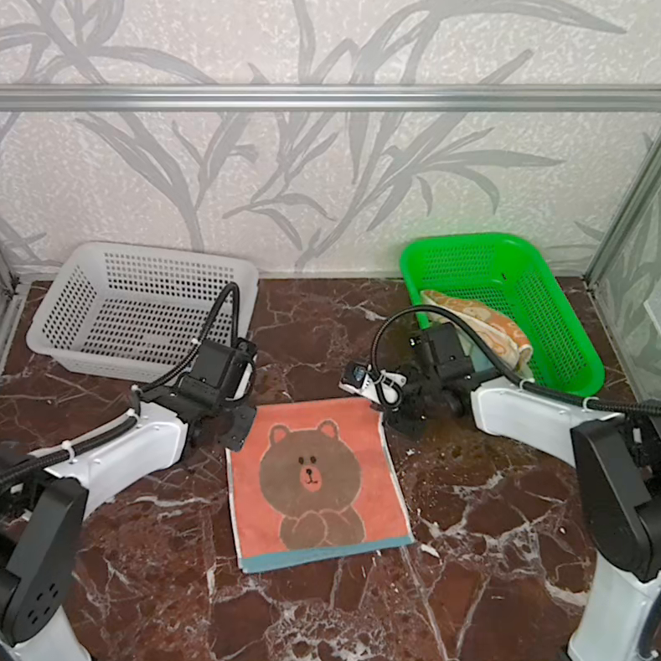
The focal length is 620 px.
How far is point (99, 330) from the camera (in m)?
1.150
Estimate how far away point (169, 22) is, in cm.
89.9
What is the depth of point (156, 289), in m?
1.187
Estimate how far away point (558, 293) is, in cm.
108.9
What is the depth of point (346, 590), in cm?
85.7
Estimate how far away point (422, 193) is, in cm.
114.3
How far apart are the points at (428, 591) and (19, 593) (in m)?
0.590
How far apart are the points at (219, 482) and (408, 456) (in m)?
0.304
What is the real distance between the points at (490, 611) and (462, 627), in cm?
5.0
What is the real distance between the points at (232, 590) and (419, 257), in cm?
69.2
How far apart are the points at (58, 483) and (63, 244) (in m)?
0.832
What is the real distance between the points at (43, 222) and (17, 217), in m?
0.049
